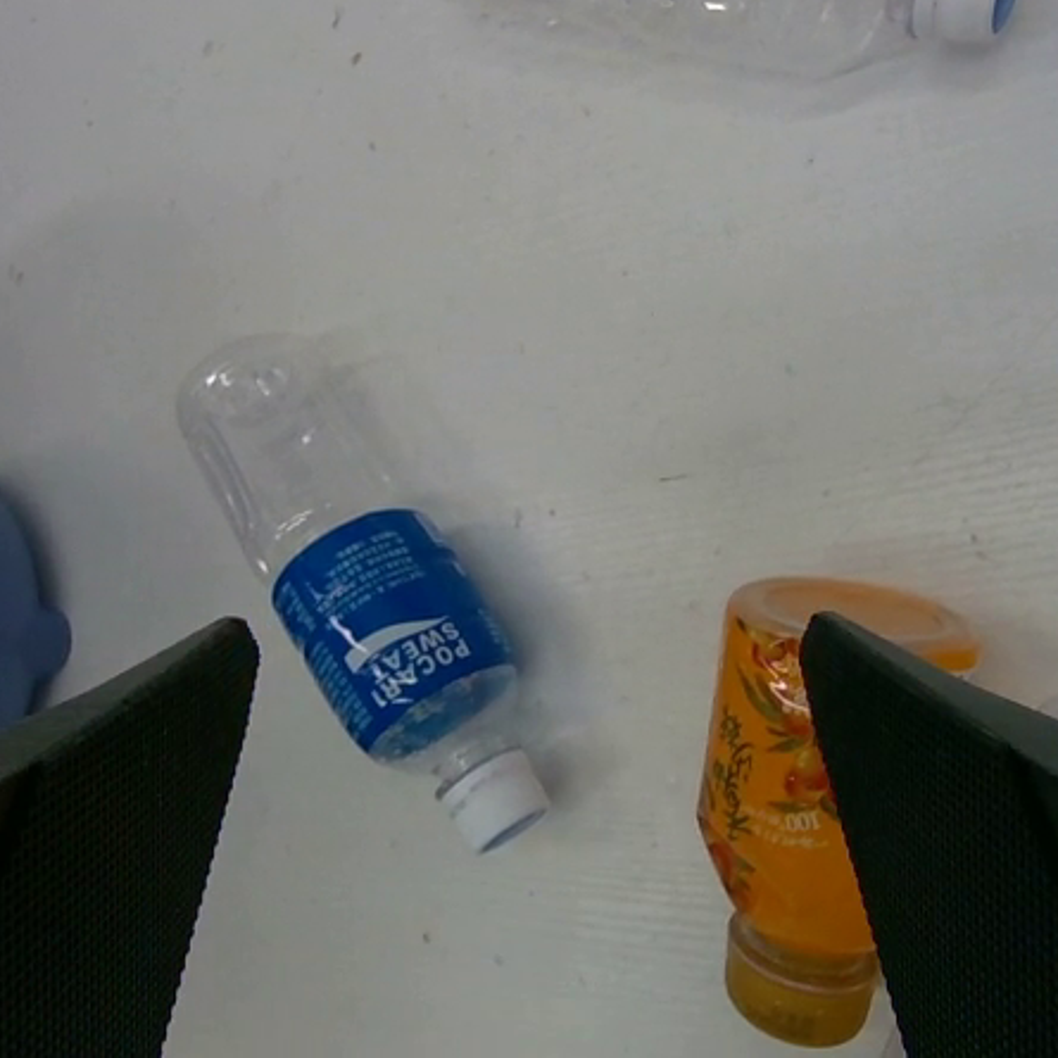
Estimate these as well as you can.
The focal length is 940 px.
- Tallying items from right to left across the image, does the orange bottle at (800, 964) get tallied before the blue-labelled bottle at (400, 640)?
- Yes
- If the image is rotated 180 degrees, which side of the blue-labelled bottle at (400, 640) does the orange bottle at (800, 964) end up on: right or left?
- Left
